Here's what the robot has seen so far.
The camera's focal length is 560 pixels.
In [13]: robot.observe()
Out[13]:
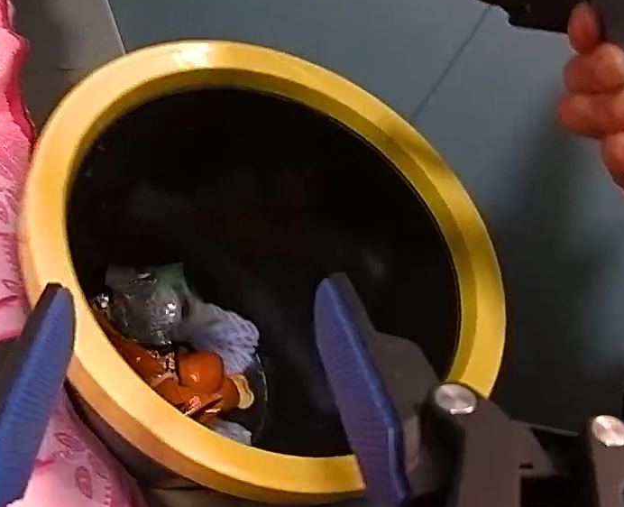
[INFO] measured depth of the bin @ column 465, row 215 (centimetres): 35
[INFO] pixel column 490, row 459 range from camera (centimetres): 8
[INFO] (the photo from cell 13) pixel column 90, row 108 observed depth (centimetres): 26
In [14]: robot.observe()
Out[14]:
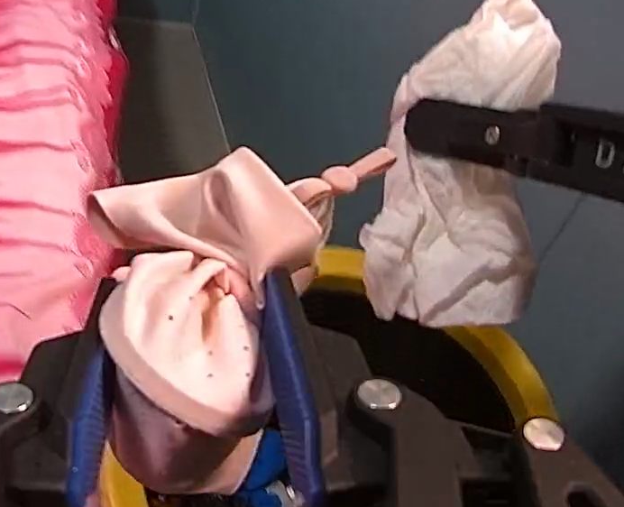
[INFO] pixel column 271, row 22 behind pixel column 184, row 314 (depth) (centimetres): 92
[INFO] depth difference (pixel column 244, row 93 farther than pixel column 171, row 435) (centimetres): 111
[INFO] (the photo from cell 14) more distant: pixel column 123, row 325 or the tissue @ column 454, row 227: tissue @ column 454, row 227
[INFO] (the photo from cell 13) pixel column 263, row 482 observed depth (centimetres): 20
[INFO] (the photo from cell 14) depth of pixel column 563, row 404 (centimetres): 42
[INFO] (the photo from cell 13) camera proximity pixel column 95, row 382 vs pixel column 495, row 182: pixel column 95, row 382
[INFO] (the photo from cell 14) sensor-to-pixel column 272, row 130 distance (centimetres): 105
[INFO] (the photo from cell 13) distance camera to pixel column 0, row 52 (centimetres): 36
